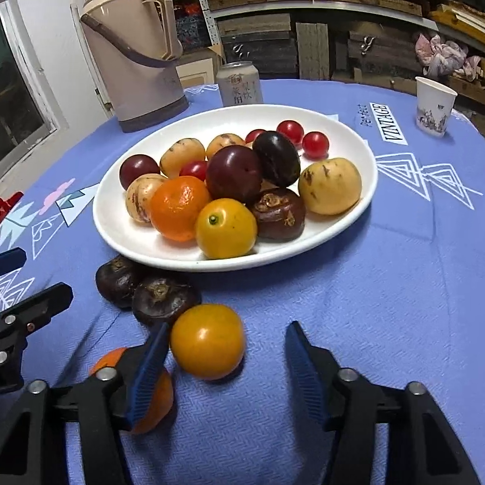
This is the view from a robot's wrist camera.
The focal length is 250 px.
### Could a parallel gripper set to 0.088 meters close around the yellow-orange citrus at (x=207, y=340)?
Yes

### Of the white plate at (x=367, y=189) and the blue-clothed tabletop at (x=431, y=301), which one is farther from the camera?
The white plate sits farther back.

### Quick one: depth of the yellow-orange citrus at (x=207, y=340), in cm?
Its depth is about 10.7 centimeters.

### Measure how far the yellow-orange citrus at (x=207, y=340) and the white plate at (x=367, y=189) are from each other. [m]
That's roughly 0.140 meters.

